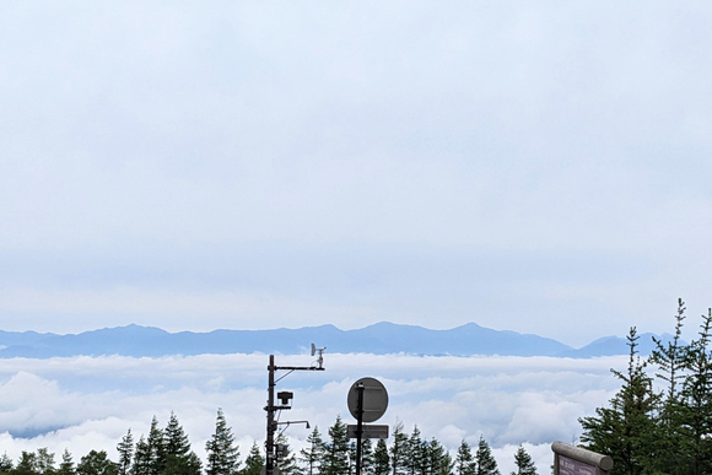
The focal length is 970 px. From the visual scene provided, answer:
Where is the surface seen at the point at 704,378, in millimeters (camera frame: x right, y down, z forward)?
(5637, 2287, 15800)

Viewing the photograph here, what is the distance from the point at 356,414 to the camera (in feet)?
55.6

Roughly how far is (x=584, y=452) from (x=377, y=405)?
7.06 meters

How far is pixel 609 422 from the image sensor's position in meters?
17.3

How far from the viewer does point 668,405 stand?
16707mm

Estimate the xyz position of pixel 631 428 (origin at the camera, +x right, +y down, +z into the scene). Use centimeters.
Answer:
(482, 335, 1706)

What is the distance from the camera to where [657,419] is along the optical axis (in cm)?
1751

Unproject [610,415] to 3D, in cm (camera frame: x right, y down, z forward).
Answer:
(453, 317, 1737)

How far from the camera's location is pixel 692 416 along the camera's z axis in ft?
48.8

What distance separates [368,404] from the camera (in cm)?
1704

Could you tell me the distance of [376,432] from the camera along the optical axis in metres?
16.8

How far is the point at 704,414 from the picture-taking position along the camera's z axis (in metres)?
15.0

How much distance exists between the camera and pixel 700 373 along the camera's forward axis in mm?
15861
